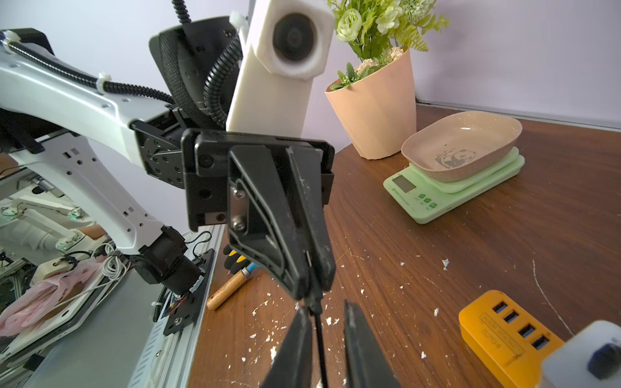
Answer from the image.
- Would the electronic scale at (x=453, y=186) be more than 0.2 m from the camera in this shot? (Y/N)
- Y
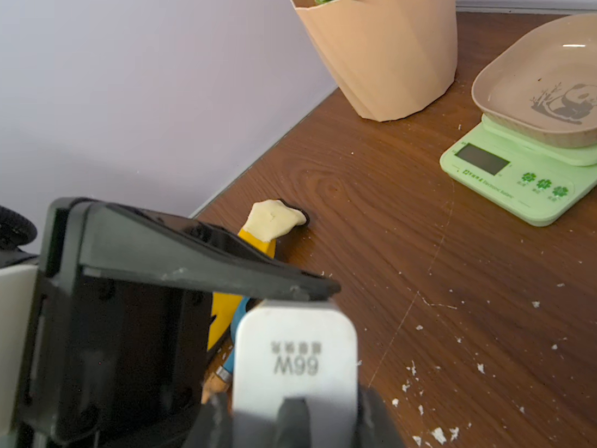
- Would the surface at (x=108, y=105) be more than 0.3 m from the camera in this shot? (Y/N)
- Y
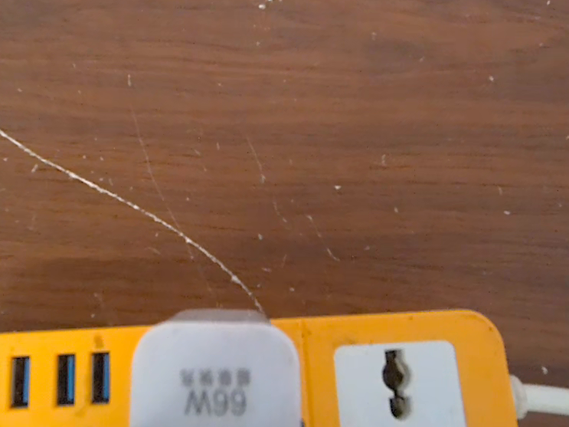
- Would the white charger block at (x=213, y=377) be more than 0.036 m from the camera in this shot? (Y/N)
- Y
